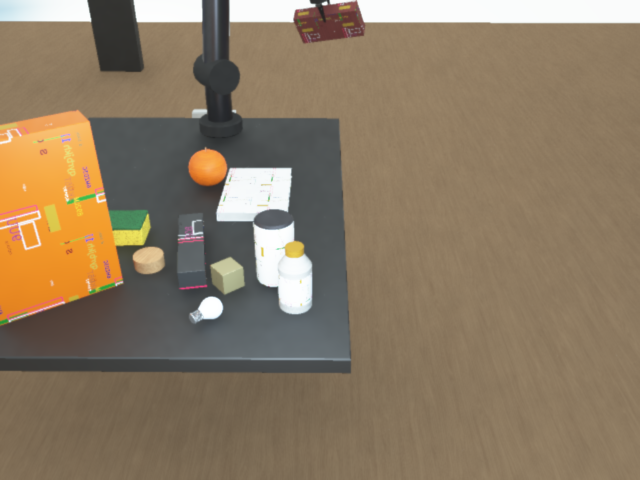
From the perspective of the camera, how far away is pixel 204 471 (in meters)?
1.46

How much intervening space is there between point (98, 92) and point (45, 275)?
3.10 m

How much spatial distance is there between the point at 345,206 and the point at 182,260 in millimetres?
1548

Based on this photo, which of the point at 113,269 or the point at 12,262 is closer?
the point at 12,262

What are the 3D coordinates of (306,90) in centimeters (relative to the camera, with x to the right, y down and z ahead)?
(-8.4, -92.7, 380.6)

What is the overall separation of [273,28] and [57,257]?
455.6 centimetres

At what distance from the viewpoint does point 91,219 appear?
3.194 ft

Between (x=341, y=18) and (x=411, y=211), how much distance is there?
1044mm

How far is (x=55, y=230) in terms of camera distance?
37.31 inches

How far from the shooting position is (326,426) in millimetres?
1574

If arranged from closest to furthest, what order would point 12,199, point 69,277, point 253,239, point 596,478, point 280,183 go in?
point 12,199
point 69,277
point 253,239
point 280,183
point 596,478

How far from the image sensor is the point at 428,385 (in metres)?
1.70

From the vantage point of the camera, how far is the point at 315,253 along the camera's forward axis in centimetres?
114.1

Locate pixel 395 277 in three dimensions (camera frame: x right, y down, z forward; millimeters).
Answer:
(262, 130, 2128)

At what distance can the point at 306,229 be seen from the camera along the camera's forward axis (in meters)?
1.21

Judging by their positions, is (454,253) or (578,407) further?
(454,253)

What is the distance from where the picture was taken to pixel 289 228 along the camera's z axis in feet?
3.28
